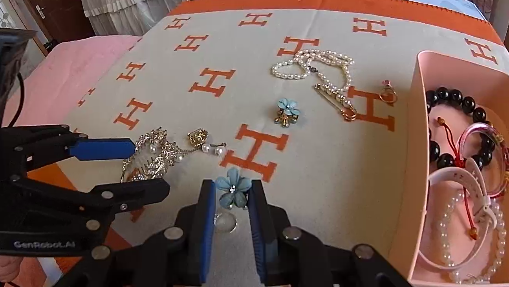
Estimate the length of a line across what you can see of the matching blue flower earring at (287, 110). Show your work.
Real size ≈ 2.5 cm
Opposite edges: (285, 127), (290, 99)
Size in pixels = √((290 − 285)² + (127 − 99)²) = 28 px
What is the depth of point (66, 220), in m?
0.092
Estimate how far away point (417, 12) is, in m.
0.253
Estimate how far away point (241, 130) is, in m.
0.212
